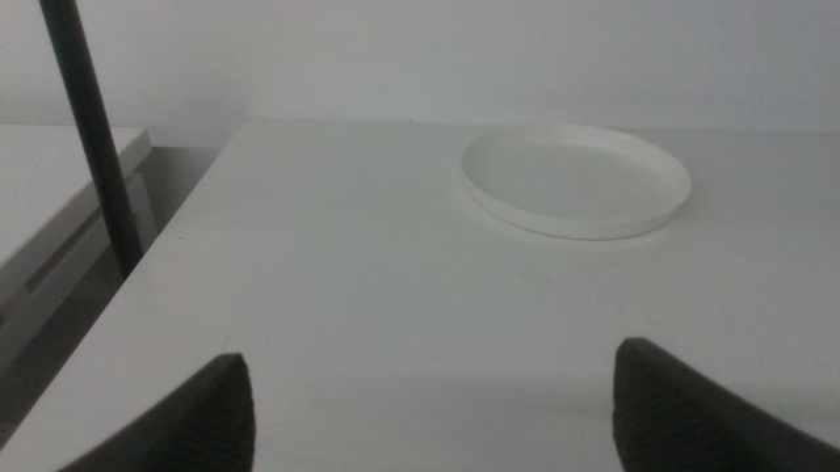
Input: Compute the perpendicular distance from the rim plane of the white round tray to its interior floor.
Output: around 0.6 in
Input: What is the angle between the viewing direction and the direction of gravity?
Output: around 58°
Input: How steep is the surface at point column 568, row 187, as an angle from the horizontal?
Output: around 0°
